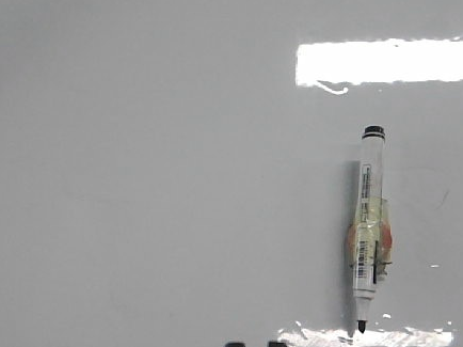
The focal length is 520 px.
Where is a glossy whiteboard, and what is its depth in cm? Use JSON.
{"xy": [134, 183], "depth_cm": 36.8}
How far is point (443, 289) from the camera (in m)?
0.351
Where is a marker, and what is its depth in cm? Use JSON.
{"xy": [367, 268], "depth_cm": 33.1}
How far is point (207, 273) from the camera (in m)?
0.350
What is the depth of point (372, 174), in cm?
34.7
